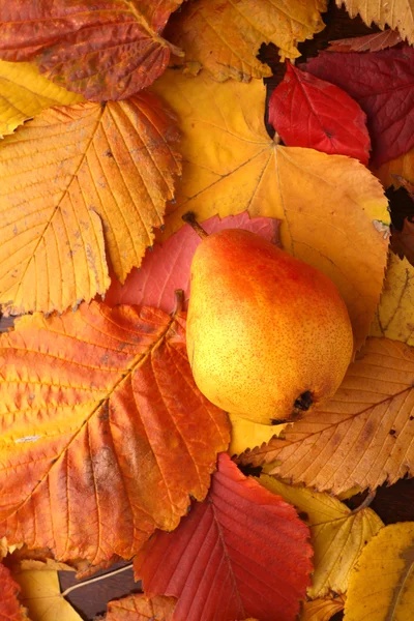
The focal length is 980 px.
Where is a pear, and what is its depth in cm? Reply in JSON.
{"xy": [264, 328], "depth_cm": 40.1}
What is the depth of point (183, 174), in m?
0.47
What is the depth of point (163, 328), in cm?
46.8
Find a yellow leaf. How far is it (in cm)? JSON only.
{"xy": [278, 186], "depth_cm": 46.1}
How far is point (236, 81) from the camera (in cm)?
46.4
